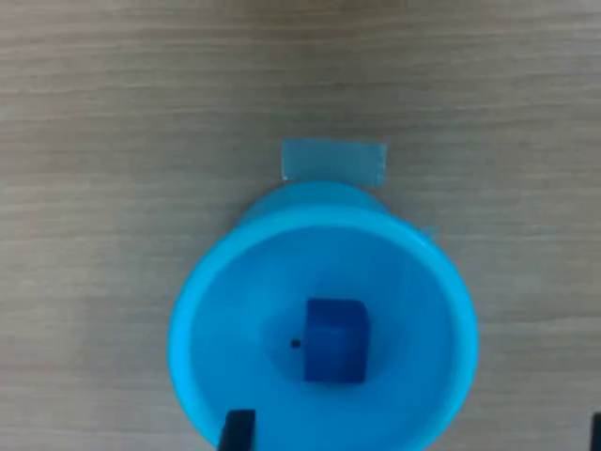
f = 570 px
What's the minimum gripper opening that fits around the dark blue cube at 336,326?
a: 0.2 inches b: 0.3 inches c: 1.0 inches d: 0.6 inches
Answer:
c
